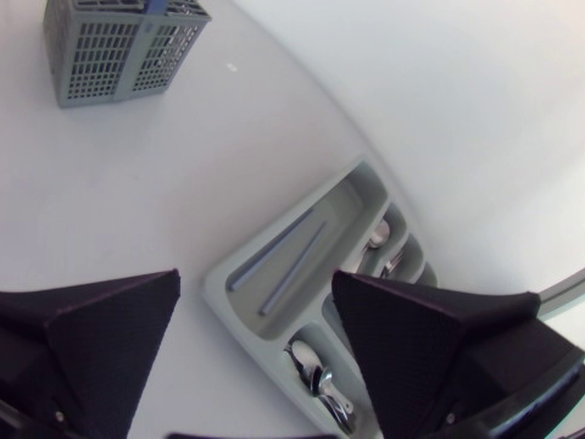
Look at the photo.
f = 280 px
What's the depth to pixel (246, 93)?
Answer:
411 millimetres.
What's the camera depth reading for pixel (111, 366)?
Answer:
52 millimetres.
Pixel (227, 398) — depth?
Answer:
203 millimetres.
